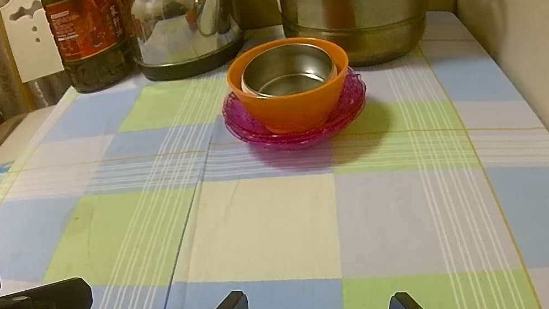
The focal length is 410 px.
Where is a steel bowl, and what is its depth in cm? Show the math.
Location: (293, 68)
Opposite edges: (242, 77), (332, 61)
Size in pixels = sqrt((332 - 242)^2 + (77 - 61)^2) = 91 px
Real size ≈ 11.8 cm
Distance = focal length * real size / size in pixels = 410 * 11.8 / 91 = 53.2 cm
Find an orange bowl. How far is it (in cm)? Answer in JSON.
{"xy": [305, 110], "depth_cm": 47.1}
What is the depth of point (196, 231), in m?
0.445
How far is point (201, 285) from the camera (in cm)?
39.2
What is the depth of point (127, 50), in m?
0.750
